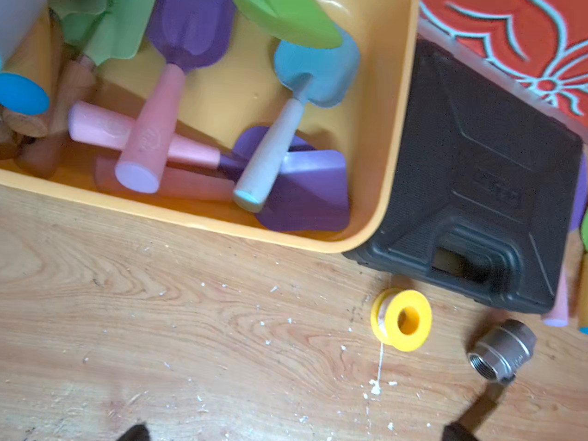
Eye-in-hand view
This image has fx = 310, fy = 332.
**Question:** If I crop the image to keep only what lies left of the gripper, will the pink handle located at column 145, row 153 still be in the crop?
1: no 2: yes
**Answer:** 2

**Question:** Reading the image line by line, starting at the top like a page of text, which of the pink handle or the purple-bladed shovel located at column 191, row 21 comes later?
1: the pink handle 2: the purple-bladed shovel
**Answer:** 1

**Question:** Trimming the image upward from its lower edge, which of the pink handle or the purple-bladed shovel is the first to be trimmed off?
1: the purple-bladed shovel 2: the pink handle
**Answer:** 2

